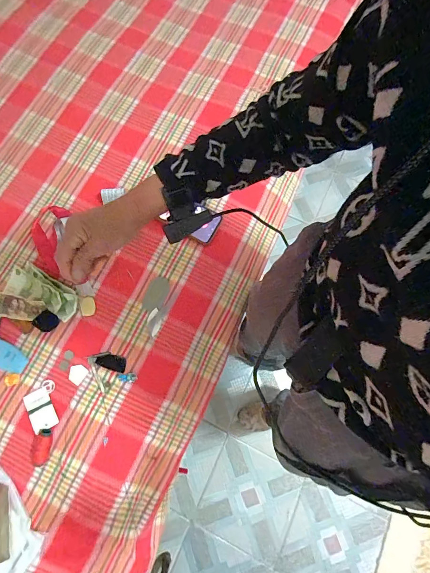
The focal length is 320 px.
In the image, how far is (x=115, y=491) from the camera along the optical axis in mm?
550

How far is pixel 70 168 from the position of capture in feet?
2.246

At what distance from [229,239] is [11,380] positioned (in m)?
0.508

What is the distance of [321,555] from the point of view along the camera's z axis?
3.801 ft

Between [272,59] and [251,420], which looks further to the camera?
[251,420]

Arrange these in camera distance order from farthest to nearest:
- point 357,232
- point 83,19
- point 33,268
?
1. point 83,19
2. point 33,268
3. point 357,232

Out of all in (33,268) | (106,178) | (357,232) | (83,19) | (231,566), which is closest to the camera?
(357,232)

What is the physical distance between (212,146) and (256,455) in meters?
1.145

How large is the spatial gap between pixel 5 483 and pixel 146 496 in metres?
0.246

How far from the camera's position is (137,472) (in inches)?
22.44

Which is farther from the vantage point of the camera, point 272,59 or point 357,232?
point 272,59

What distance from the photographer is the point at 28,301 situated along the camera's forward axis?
0.601 metres

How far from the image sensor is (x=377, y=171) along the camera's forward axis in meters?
0.209

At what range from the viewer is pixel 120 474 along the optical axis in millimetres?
556

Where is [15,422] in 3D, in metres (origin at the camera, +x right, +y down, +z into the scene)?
(-0.363, 0.244, 0.554)

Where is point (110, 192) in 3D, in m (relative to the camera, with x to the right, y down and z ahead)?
(-0.222, -0.200, 0.636)

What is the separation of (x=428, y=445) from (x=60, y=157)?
0.797 metres

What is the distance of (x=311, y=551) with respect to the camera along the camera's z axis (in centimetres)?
115.3

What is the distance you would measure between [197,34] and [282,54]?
244 millimetres

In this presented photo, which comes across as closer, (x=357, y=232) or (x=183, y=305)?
(x=357, y=232)

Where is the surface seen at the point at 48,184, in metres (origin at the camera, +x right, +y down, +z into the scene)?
(-0.386, -0.236, 0.679)

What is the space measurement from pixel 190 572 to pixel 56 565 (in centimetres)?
75.3

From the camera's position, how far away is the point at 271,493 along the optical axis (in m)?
1.177
